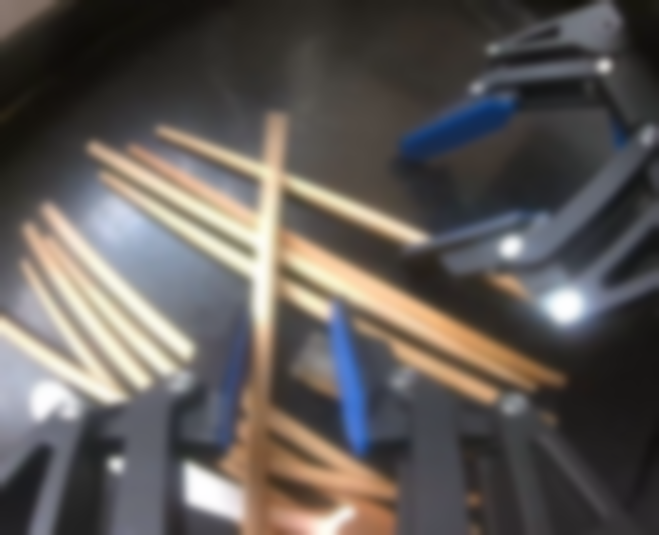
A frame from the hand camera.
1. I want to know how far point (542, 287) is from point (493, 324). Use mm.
About 60 millimetres apart.
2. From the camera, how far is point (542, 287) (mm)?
Maybe 91 millimetres.
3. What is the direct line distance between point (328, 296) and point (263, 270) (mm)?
Approximately 27 millimetres.
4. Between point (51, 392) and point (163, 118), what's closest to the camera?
Point (51, 392) is in front.
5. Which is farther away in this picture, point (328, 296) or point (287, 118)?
Point (287, 118) is more distant.
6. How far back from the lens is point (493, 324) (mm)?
It's about 147 millimetres away.
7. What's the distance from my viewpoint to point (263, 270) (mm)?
Estimated at 132 millimetres.
